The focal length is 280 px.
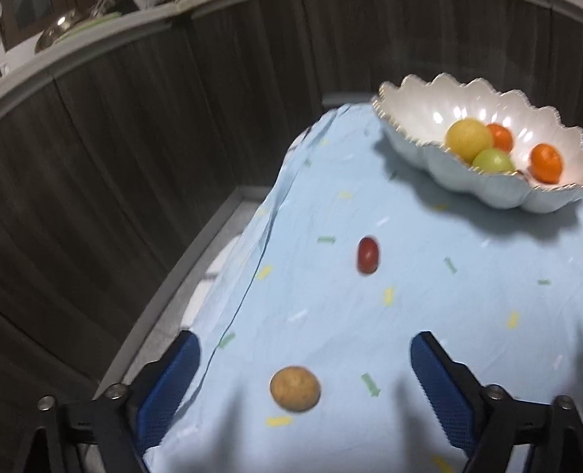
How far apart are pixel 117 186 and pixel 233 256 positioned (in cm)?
54.6

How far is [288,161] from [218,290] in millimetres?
181

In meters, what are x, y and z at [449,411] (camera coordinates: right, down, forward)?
(0.047, 0.052, 0.063)

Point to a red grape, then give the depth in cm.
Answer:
(368, 255), 19.9 cm

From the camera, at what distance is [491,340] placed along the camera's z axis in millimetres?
142

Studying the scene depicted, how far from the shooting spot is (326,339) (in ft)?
0.560

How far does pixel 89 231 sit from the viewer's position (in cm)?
54.4

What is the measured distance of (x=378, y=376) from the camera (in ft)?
0.481

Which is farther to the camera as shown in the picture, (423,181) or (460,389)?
(423,181)

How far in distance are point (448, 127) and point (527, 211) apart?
0.179 m

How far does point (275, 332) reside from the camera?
18.1 centimetres

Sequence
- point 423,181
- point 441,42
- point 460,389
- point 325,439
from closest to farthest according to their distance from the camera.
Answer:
point 460,389
point 325,439
point 423,181
point 441,42

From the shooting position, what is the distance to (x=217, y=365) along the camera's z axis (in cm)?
16.8

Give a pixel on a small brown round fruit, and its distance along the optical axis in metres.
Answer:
(294, 388), 0.136 metres

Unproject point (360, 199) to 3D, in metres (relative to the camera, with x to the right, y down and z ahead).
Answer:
(0.065, -0.036, 0.261)

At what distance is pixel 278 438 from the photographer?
13.0 cm

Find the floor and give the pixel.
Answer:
(197, 284)

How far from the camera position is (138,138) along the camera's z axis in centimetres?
63.0

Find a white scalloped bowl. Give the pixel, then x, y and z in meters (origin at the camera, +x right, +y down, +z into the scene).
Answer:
[423,159], at (0.118, -0.071, 0.230)

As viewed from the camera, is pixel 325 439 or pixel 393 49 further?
pixel 393 49

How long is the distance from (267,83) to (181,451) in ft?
2.677
